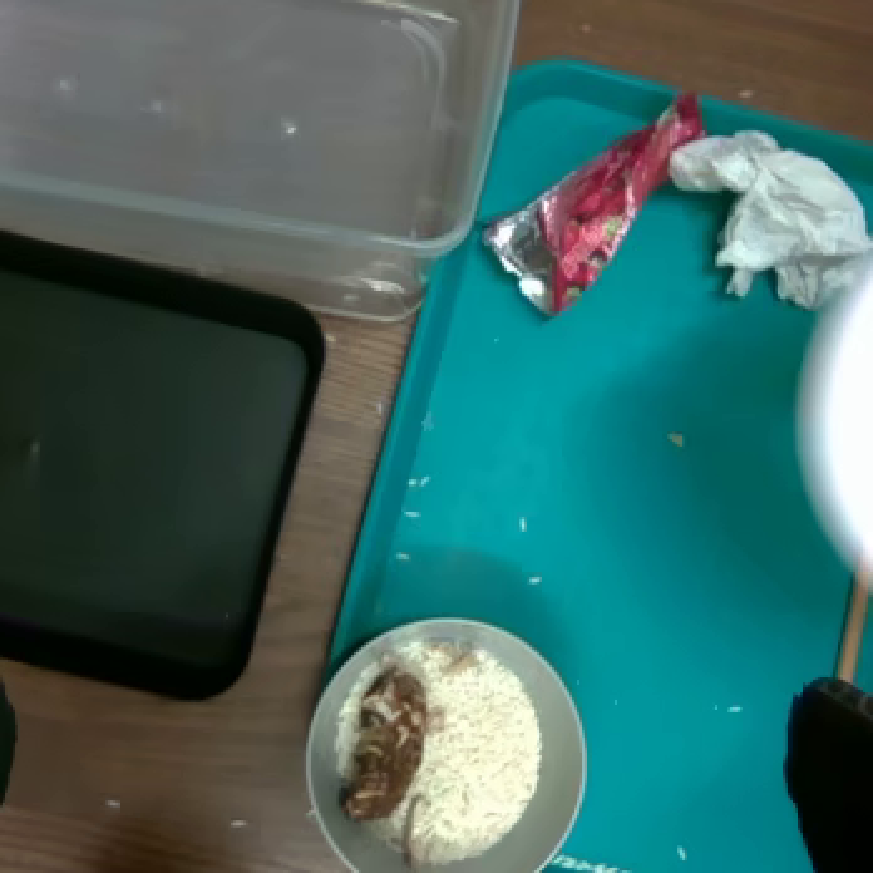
(1) Distance, please: fingertips to the white tissue. In centimeters, please. Answer in JSON.
Solution: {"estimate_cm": 38}
(2) Is the red wrapper beyond where the jaws end up after a 80 cm advance along their pointing direction? Answer in JSON.
Solution: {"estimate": false}
(3) For alignment with the teal tray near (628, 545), is a rightward move of the end effector required? Answer in JSON.
Solution: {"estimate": true}
(4) In which direction and by how much should the end effector translate sideways to align with the red wrapper? In centimeters, please. Answer in JSON. Positive means left.
Solution: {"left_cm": -7}
